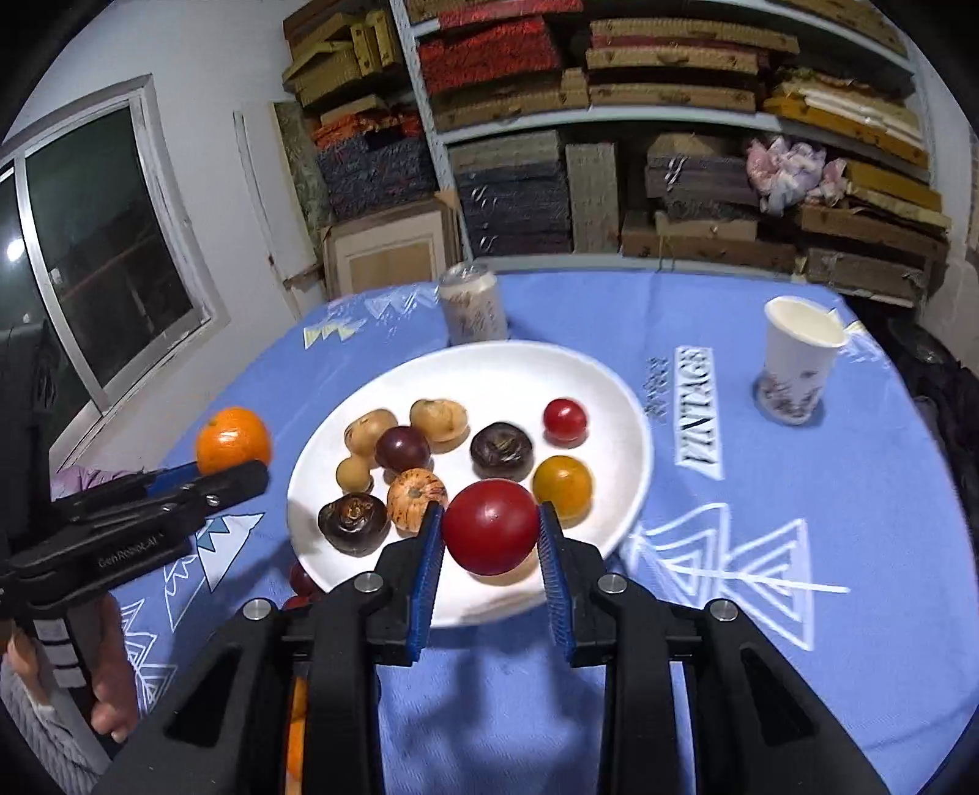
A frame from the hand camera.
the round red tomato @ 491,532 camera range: 10.6 cm.
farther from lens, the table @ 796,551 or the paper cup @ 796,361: The paper cup.
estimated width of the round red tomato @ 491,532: 2.9 cm.
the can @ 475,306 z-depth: 36.2 cm.
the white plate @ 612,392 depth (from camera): 26.4 cm.
